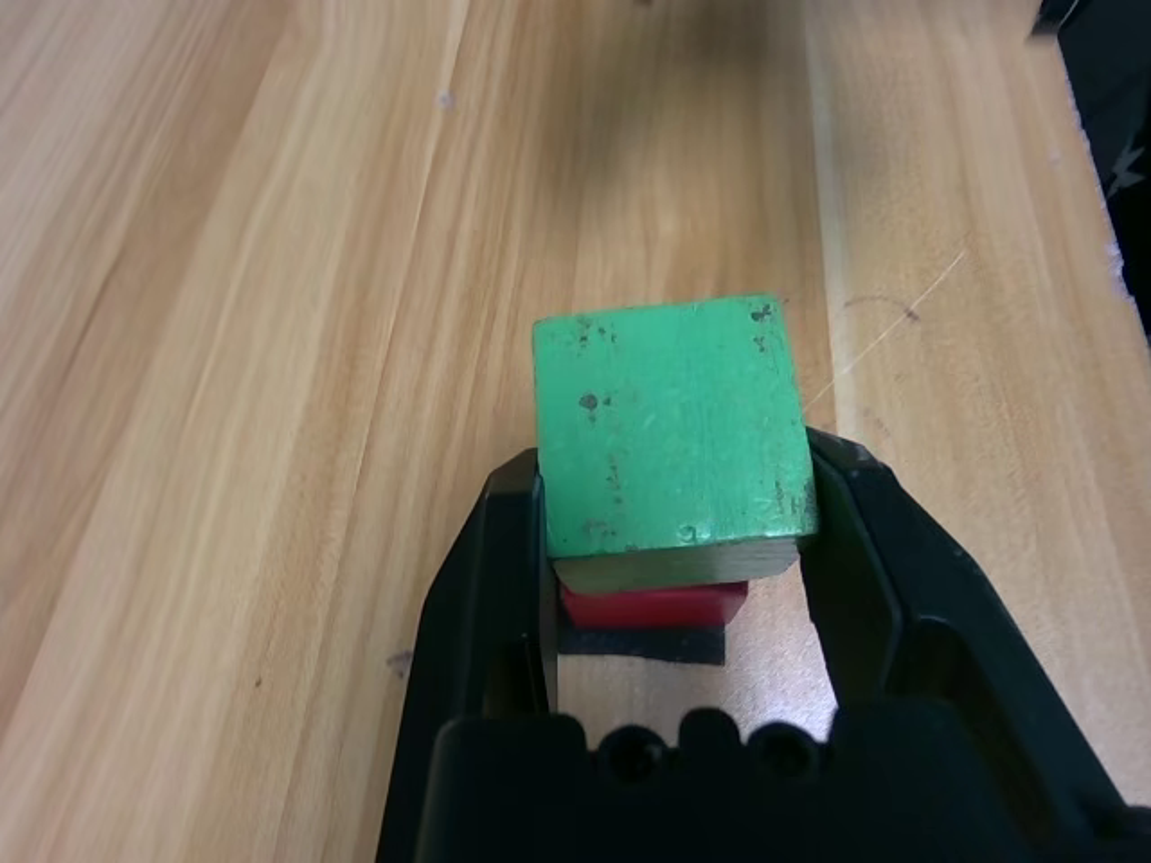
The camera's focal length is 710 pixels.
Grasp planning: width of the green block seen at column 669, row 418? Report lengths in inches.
1.6
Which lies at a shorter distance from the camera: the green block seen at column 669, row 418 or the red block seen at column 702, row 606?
green block
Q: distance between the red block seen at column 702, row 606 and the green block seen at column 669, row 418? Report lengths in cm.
7.2
